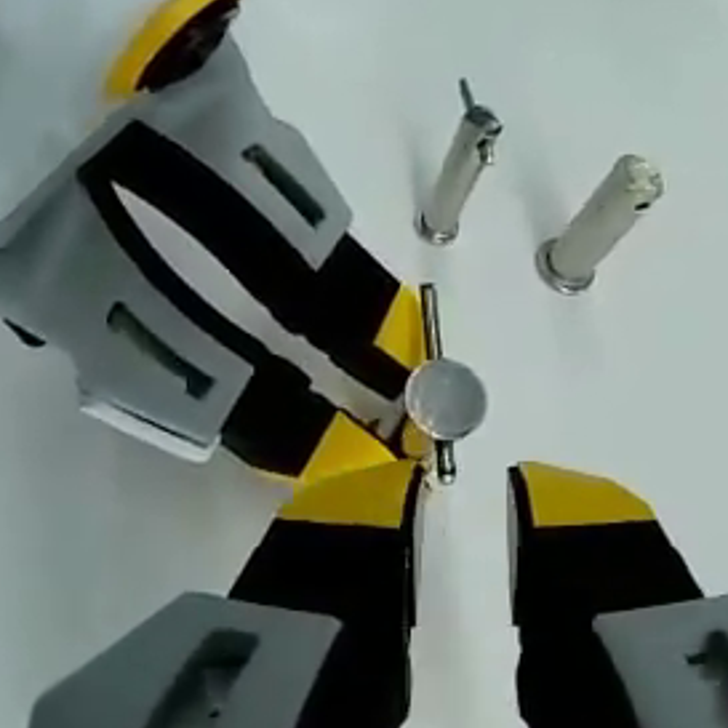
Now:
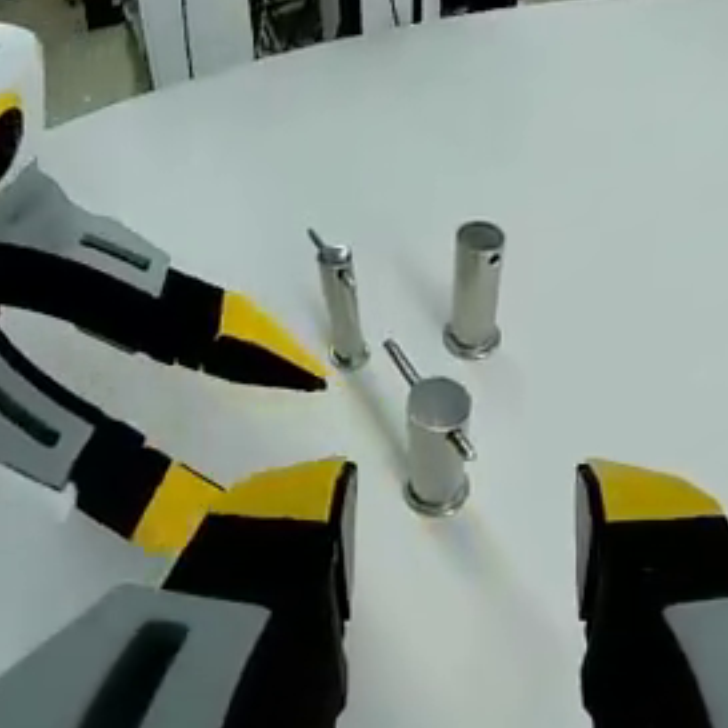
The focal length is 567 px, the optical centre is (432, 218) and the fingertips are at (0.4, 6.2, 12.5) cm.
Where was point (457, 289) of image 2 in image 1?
[583, 214]
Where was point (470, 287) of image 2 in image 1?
[598, 221]
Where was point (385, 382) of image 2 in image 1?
[454, 277]
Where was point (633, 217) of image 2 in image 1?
out of view
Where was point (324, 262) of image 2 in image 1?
[470, 122]
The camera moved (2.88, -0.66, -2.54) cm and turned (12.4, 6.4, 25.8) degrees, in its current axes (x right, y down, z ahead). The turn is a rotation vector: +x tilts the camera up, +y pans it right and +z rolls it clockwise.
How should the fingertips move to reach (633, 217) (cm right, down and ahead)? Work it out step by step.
Same point in image 1: out of view, so can't triangulate
Depth ≈ 34.0 cm
Right of the camera ≈ 12.6 cm
Down from the camera ≈ -0.1 cm
Offset = (right, down, depth) - fingertips = (12.6, -0.1, 34.0) - (0.4, 6.2, 12.5) = (12.2, -6.3, 21.5) cm
Is that point where the fingertips would close? no
